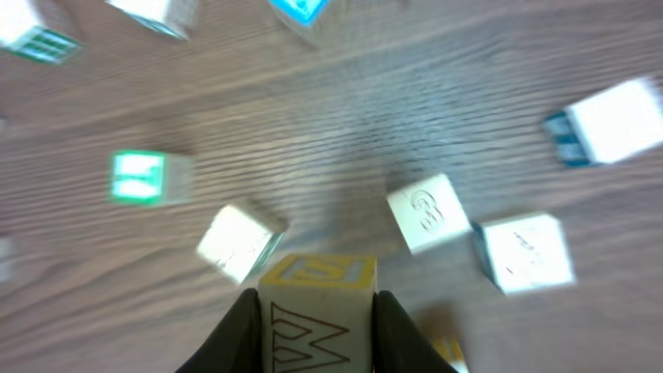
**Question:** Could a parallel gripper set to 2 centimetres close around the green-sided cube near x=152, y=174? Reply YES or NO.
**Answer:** NO

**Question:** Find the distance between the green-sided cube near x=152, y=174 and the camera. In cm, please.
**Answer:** That's 18.6 centimetres.

